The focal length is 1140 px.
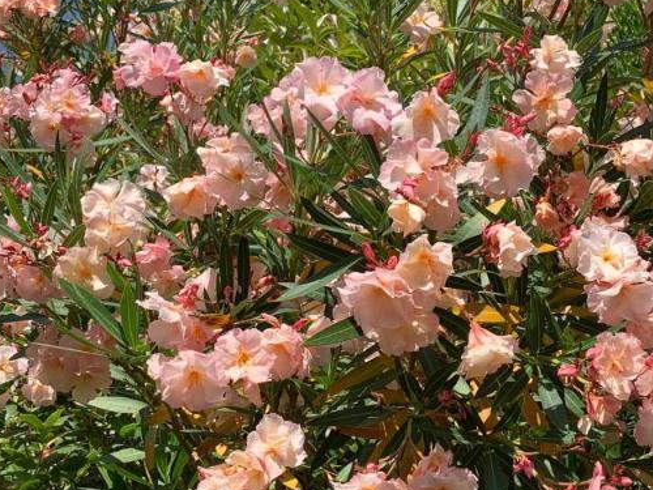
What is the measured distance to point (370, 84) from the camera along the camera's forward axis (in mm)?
1729

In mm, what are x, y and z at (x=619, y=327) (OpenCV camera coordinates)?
(464, 131, 1773)

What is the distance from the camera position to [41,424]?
2171 mm

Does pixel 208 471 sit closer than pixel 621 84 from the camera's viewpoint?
Yes

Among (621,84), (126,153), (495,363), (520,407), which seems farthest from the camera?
(126,153)

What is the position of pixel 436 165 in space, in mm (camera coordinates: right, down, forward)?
(153, -111, 1576)

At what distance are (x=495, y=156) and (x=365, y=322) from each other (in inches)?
13.4

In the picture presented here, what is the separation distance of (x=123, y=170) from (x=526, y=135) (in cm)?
104

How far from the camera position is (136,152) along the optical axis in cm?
262

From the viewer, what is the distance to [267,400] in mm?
1813

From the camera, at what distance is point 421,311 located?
1554 mm

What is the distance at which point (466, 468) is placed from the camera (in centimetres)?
173

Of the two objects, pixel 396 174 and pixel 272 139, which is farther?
pixel 272 139

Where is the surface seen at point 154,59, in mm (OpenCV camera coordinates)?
(-313, -343, 2163)

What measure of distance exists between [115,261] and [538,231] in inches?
26.9

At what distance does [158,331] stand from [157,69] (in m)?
0.68

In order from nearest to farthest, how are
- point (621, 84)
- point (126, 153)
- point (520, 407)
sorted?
point (520, 407)
point (621, 84)
point (126, 153)

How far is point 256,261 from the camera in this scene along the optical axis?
1.99m

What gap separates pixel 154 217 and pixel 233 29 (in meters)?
1.44

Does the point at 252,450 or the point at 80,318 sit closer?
the point at 252,450

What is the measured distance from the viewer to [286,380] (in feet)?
6.03

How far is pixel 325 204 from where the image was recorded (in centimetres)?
187

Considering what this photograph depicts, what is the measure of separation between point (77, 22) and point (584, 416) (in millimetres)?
2160
